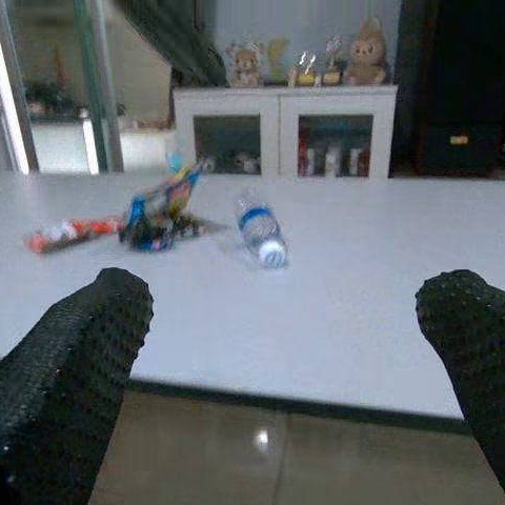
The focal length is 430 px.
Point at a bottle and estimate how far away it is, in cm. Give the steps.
Location: (257, 223)
Edges: (243, 237), (277, 223)
Size in the image = √((277 − 243)² + (237 − 223)²) = 37 px
Actual size ≈ 4.8 cm
Depth = focal length × actual size / size in the image = 430 × 4.8 / 37 = 55.8 cm
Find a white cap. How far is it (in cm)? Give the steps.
Location: (271, 251)
Edges: (258, 254), (286, 254)
Size in the image = 286 − 258 = 28 px
Actual size ≈ 3.3 cm
Depth = focal length × actual size / size in the image = 430 × 3.3 / 28 = 50.7 cm
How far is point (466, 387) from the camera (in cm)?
8.7
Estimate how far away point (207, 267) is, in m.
0.478
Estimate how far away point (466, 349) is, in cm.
8.7
